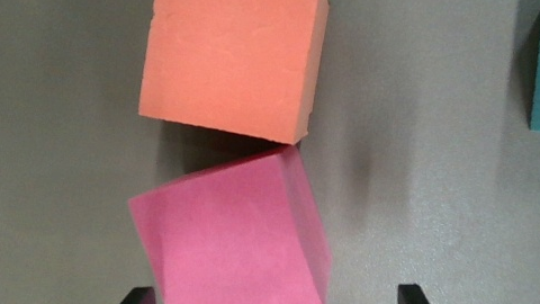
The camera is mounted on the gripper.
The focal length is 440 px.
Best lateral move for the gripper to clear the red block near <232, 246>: right.
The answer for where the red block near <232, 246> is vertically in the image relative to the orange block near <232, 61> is down.
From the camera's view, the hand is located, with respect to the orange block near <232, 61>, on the right.
